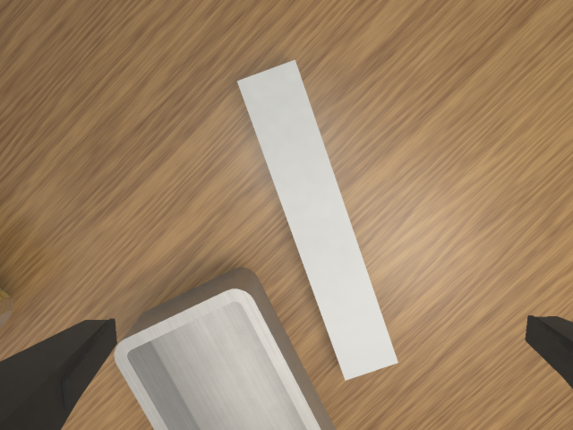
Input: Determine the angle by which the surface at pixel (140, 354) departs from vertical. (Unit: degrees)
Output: 0
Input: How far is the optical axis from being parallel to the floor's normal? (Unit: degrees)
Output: 9
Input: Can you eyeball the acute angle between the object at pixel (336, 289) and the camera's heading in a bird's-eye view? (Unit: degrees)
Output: 16
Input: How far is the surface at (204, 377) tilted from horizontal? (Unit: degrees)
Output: 0
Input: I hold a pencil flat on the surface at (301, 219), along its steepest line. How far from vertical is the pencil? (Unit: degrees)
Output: 90
